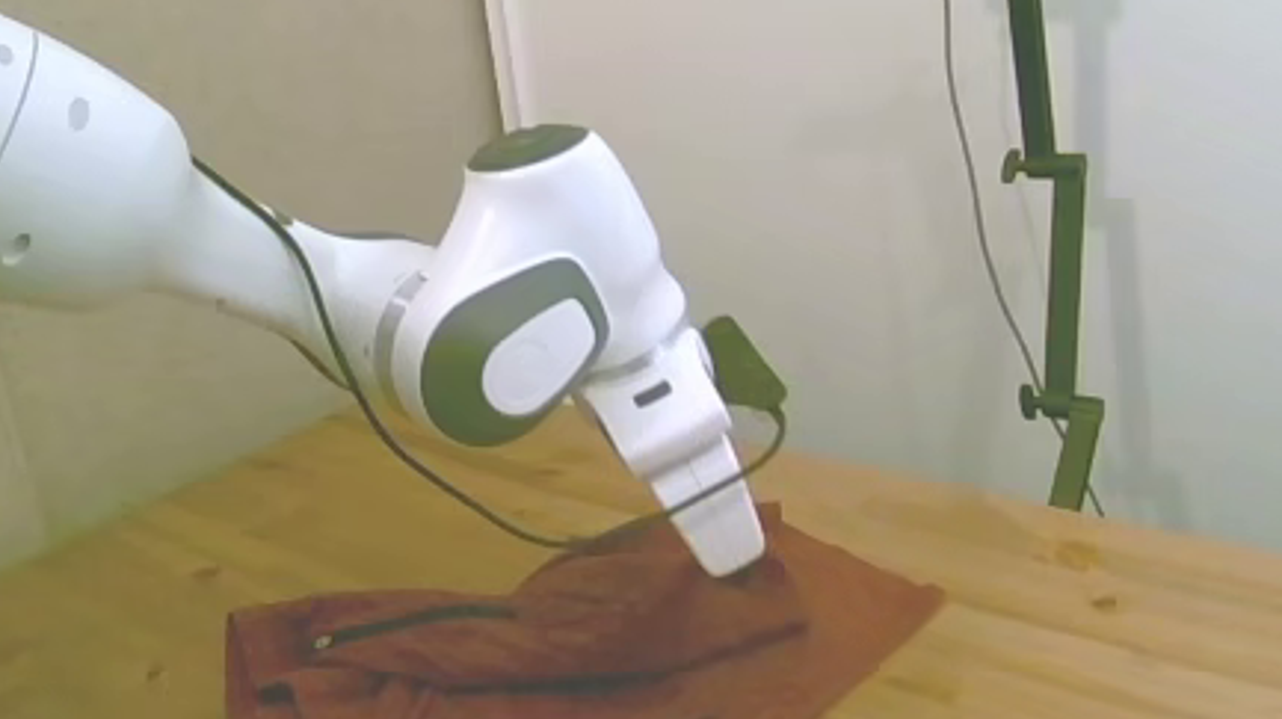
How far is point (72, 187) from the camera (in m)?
0.44
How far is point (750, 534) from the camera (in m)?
0.64
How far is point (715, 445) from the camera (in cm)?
63.3
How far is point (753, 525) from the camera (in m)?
0.64
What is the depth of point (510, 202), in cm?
59.7
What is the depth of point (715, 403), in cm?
62.6
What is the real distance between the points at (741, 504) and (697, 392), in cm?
6.6
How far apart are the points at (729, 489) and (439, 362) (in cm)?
17.9
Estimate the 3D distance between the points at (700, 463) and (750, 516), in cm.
4.2
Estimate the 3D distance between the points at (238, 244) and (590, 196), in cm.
18.6
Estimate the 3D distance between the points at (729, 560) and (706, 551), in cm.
1.6
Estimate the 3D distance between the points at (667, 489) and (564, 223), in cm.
15.7
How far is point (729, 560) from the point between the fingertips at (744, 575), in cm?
14.9
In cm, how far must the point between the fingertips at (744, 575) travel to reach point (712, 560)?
15.3
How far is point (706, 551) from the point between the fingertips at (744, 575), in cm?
15.8
